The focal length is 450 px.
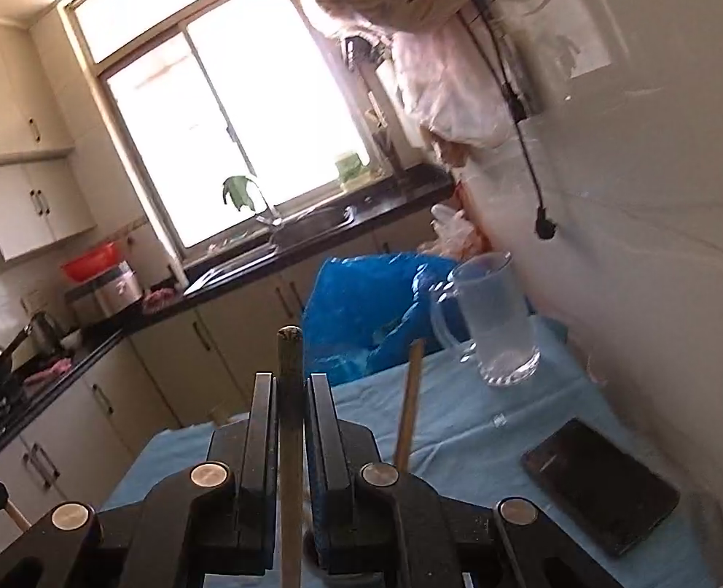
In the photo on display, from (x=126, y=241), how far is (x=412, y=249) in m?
1.502

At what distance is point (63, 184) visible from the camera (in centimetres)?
188.6

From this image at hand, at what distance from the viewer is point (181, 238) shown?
2237 millimetres

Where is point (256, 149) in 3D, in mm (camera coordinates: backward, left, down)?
(-2085, 503, -715)

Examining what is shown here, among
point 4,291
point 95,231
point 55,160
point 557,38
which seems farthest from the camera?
point 95,231

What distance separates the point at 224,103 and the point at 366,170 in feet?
2.571

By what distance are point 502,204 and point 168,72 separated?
1.863 metres

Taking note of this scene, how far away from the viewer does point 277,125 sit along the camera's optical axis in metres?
2.048

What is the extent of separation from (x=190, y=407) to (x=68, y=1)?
232.1 centimetres

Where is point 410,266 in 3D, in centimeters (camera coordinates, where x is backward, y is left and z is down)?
(-94.1, -10.4, -5.6)

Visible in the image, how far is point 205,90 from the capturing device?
198.4 cm

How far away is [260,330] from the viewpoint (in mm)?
1680

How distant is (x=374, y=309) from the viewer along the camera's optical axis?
95.4 centimetres

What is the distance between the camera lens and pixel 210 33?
1885 millimetres

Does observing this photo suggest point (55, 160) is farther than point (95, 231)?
No

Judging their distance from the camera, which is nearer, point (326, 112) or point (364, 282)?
point (364, 282)

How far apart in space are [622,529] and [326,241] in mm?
1392

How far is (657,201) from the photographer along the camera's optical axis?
1.243ft

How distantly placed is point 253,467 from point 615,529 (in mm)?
341

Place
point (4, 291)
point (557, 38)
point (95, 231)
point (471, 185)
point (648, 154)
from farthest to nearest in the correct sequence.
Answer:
point (95, 231), point (4, 291), point (471, 185), point (557, 38), point (648, 154)

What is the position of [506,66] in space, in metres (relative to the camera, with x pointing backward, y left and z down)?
(-0.568, -0.224, -0.321)

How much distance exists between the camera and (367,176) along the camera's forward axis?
2085 millimetres

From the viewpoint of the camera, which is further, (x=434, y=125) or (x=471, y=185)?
(x=471, y=185)
